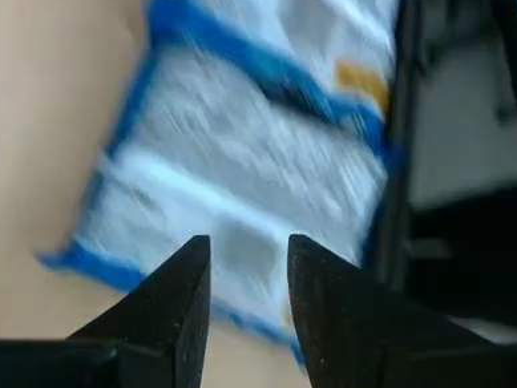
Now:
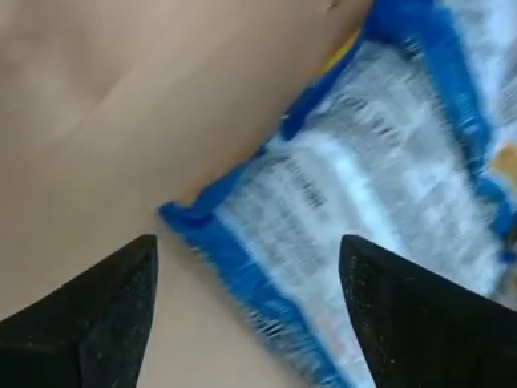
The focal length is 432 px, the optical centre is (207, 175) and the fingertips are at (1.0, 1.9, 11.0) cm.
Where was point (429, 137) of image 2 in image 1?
[233, 104]
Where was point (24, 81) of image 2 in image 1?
out of view
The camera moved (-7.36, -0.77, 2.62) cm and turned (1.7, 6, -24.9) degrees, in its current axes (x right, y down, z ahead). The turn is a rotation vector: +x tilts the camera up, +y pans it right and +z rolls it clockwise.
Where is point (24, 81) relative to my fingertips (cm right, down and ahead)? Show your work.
Same point in image 1: out of view, so can't triangulate
Estimated depth ~ 11.7 cm
Right of the camera = (x - centre x) * depth / focal length = (24 - 207) * 11.7 / 432 = -5.0 cm
Down from the camera = (y - centre y) * depth / focal length = (81 - 175) * 11.7 / 432 = -2.5 cm
From the fingertips = (right, down, depth) - fingertips = (-5.0, -2.5, 11.7) - (1.0, 1.9, 11.0) = (-6.0, -4.4, 0.7) cm
If I closed now, would that point be between the fingertips? no
